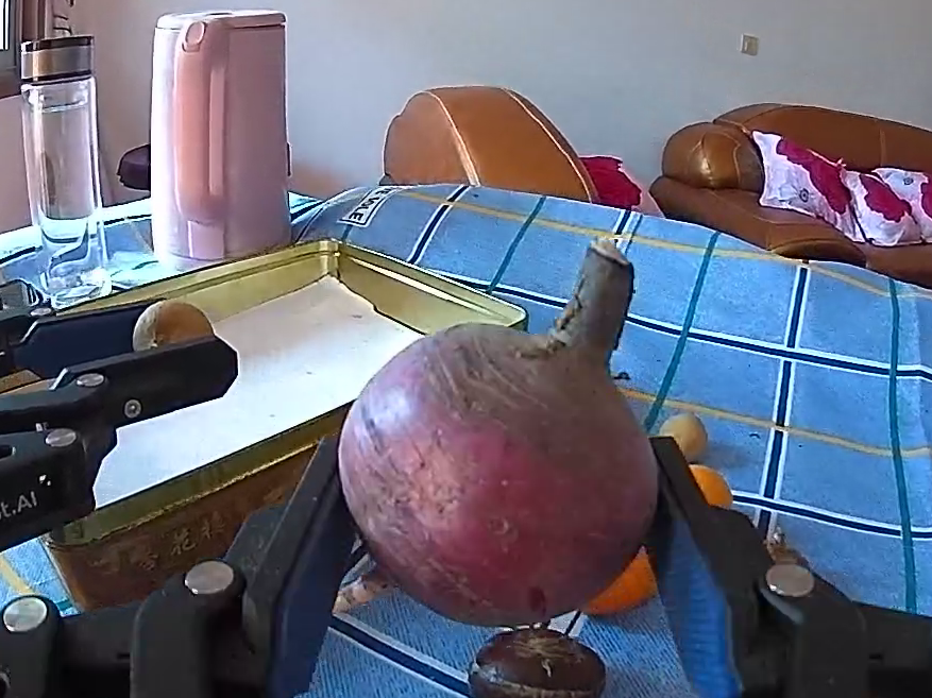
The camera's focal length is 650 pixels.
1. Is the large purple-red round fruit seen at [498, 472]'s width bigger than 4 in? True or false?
false
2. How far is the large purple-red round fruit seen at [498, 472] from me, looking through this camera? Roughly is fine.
It's roughly 8 cm from the lens.
